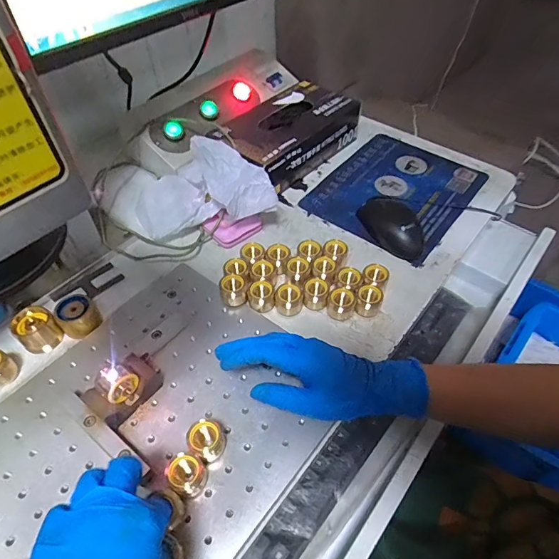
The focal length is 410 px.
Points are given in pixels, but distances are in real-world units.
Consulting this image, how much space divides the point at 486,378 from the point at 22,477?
422mm

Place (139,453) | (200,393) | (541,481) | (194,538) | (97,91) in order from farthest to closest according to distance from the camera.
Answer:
(97,91) > (541,481) > (200,393) > (139,453) > (194,538)

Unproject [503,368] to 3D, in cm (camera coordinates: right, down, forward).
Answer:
(20.5, 8.2, 36.6)

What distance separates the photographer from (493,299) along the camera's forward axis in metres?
0.565

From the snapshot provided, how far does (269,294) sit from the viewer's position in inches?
18.42

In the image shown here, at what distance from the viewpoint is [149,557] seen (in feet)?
0.759

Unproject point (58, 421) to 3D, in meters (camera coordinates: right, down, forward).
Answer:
(-0.209, 0.134, 0.383)

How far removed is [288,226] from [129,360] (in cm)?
27.9

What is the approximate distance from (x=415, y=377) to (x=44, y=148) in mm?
332

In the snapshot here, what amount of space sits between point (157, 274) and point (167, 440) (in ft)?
0.691

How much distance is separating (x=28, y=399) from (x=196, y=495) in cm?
19.7

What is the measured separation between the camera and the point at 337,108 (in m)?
0.640

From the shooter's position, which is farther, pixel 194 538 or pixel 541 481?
pixel 541 481

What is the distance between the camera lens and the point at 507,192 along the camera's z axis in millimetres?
611

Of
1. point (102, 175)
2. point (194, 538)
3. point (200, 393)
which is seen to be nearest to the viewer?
point (194, 538)

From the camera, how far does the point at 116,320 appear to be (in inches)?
17.99

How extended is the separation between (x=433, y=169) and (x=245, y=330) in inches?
16.05

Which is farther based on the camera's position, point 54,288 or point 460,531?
point 54,288

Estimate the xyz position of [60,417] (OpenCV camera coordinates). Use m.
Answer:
(-0.207, 0.131, 0.385)

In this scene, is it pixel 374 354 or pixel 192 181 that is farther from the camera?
pixel 192 181

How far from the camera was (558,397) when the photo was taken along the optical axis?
1.114ft

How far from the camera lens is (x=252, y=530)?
12.86 inches

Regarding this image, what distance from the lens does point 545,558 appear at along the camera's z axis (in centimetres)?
39.4
